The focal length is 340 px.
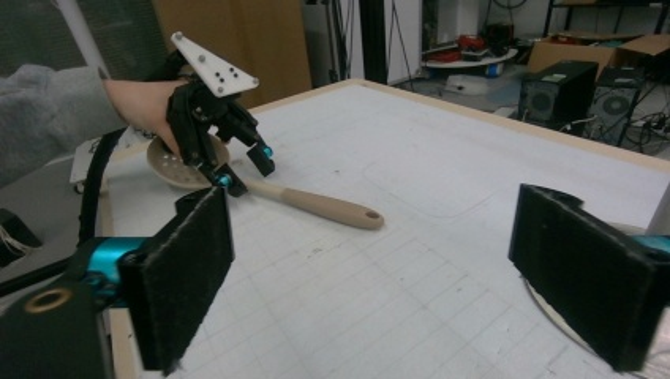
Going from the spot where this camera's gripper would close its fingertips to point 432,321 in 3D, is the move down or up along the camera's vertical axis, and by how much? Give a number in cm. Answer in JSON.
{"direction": "down", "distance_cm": 8.3}

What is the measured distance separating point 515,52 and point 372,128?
2920 mm

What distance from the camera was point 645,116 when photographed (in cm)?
173.9

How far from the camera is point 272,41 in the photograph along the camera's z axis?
2025 mm

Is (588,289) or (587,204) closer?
(588,289)

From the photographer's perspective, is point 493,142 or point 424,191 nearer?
point 424,191

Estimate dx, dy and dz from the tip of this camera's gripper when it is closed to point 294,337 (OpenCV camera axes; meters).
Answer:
(-0.037, 0.096, 0.131)

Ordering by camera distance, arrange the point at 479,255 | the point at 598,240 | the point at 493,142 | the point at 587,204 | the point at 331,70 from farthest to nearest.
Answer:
the point at 331,70 > the point at 493,142 > the point at 587,204 > the point at 479,255 > the point at 598,240

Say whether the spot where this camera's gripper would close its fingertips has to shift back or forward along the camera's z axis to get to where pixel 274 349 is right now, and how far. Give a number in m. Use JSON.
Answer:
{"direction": "forward", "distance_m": 0.125}

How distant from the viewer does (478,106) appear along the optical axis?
2.280 metres

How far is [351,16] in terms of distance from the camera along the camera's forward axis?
167.8 centimetres

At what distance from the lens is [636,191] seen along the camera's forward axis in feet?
1.068

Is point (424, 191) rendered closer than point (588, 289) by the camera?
No

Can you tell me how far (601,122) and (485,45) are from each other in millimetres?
1722

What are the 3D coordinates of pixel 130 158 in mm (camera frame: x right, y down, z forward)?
(-346, -54, 580)

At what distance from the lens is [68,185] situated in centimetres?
217.7

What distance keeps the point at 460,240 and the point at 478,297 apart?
0.064 m

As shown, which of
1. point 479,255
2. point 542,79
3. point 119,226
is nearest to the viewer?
point 479,255

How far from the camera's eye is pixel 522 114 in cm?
162.7

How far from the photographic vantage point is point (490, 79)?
2727 millimetres

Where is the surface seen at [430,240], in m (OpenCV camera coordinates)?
(0.087, 0.046, 0.310)

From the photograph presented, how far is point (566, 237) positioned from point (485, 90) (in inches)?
109.63

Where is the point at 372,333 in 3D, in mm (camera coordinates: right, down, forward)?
(27, 100, 238)

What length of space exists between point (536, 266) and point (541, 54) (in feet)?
9.260

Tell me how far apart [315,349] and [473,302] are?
0.387ft

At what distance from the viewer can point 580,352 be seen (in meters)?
0.207

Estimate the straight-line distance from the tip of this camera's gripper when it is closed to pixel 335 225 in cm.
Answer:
23.8
